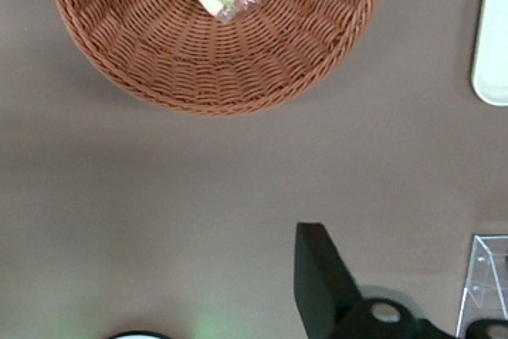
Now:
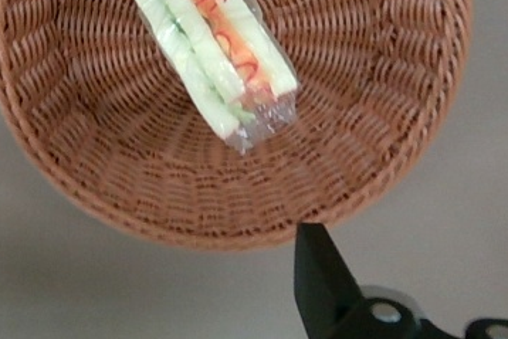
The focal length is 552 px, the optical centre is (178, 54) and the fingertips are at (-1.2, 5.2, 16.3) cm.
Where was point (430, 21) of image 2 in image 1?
out of view
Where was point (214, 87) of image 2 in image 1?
out of view
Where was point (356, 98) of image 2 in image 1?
[313, 8]
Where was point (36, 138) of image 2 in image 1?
[83, 31]
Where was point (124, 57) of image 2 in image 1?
out of view
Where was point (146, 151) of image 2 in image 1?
[160, 47]
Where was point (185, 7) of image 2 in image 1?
out of view
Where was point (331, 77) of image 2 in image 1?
out of view
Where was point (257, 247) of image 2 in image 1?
[240, 112]
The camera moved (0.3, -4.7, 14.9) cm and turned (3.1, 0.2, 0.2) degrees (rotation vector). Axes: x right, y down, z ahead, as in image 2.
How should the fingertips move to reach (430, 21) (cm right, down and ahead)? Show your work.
Match in image 1: out of view, so can't triangulate
Depth ~ 33.4 cm
Right of the camera ~ 15.4 cm
Down from the camera ~ -2.0 cm
Offset = (right, down, depth) - fingertips = (15.4, -2.0, 33.4) - (-1.2, 5.2, 16.3) = (16.6, -7.2, 17.1) cm
Would closing now pinch that exact spot? no
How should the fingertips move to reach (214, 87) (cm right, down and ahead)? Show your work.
Match in image 1: out of view, so can't triangulate
Depth ~ 26.9 cm
Right of the camera = (x - centre x) * depth / focal length = (214 - 178) * 26.9 / 552 = 1.8 cm
Down from the camera = (y - centre y) * depth / focal length = (87 - 54) * 26.9 / 552 = 1.6 cm
Offset = (right, down, depth) - fingertips = (1.8, 1.6, 26.9) - (-1.2, 5.2, 16.3) = (3.0, -3.6, 10.6) cm
Would closing now pinch that exact spot? no
